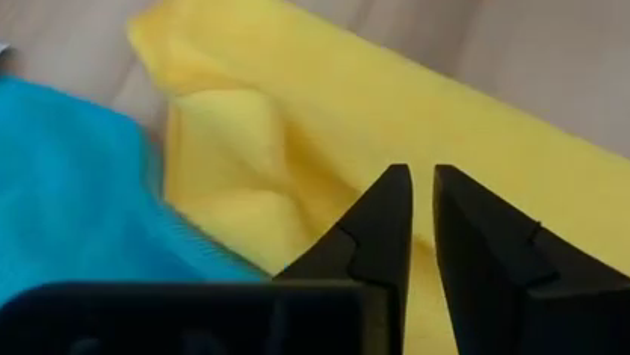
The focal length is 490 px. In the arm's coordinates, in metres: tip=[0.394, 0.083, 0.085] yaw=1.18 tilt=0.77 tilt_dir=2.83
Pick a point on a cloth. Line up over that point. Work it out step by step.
Cloth: pixel (29, 207)
Going straight down, the gripper lands at: (429, 247)
Error right in the picture ≈ -0.148 m
Error up in the picture ≈ 0.013 m
Picture right, in the arm's axes = (cos(yaw), sin(yaw)) = (cos(1.18), sin(1.18)) = (0.381, 0.925)
Picture up, in the arm's axes = (-sin(yaw), cos(yaw)) = (-0.925, 0.381)
Move = error right · picture right + error up · picture up = -0.148 · (0.381, 0.925) + 0.013 · (-0.925, 0.381) = (-0.068, -0.132) m
New position = tip + move = (0.394, 0.083) + (-0.068, -0.132) = (0.326, -0.049) m
Distance to move = √((-0.068)² + (-0.132)²) = 0.148 m
Lined up to begin with (within 0.02 m)? 0.148 ≥ 0.02, so no
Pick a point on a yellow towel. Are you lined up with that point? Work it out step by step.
Yellow towel: pixel (301, 108)
Going straight down, the gripper lands at: (429, 247)
Error right in the picture ≈ -0.045 m
Error up in the picture ≈ 0.045 m
Picture right, in the arm's axes = (cos(yaw), sin(yaw)) = (cos(1.18), sin(1.18)) = (0.381, 0.925)
Picture up, in the arm's axes = (-sin(yaw), cos(yaw)) = (-0.925, 0.381)
Move = error right · picture right + error up · picture up = -0.045 · (0.381, 0.925) + 0.045 · (-0.925, 0.381) = (-0.059, -0.024) m
New position = tip + move = (0.394, 0.083) + (-0.059, -0.024) = (0.335, 0.059) m
Distance to move = √((-0.059)² + (-0.024)²) = 0.064 m
Lined up (within 0.02 m)? 0.064 ≥ 0.02, so no
